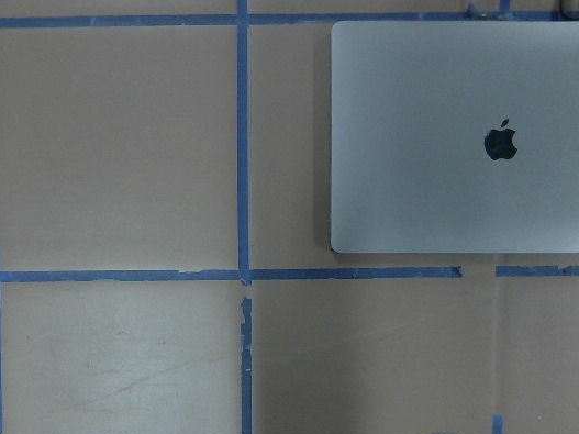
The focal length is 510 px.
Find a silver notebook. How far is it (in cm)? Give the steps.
Location: (458, 136)
Opposite edges: (454, 22), (454, 253)
Apparent span = 253 - 22 = 231 px
Actual span ≈ 21.3 cm
Depth = focal length * actual span / apparent span = 510 * 21.3 / 231 = 47.0 cm
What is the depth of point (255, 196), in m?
0.485
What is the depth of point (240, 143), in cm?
48.4
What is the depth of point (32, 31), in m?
0.481
